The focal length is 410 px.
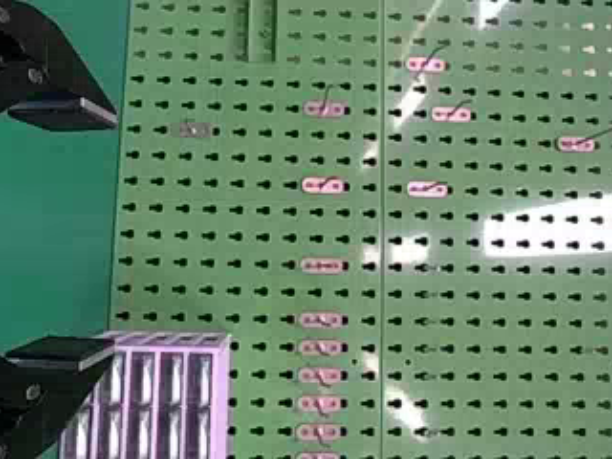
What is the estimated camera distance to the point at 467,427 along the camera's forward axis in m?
0.764

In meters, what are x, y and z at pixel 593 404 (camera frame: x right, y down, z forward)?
(0.541, 0.329, 0.784)

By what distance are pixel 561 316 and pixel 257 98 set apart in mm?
718

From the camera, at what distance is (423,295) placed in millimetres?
796

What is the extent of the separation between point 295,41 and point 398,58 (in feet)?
0.683

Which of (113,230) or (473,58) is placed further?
(473,58)

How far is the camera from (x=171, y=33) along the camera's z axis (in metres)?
0.819

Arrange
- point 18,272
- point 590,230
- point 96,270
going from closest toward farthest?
point 18,272, point 96,270, point 590,230

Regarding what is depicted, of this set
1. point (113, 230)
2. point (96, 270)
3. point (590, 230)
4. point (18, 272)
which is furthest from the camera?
point (590, 230)

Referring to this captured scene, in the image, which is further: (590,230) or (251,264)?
(590,230)

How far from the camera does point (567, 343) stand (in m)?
0.793

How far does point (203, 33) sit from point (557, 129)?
726mm

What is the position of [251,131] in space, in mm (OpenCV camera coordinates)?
(-105, -189, 792)

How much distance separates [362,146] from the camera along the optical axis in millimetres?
803

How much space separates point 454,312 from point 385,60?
50.9 centimetres

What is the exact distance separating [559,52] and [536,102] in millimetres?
120

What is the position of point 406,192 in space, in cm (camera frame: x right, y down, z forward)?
(19.2, -7.2, 80.0)

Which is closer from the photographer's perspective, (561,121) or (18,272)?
(18,272)

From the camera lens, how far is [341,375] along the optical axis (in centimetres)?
76.2

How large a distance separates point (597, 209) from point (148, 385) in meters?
0.874

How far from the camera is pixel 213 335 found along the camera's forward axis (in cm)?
72.0

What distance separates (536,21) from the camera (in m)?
0.856

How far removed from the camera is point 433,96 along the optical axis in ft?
2.701
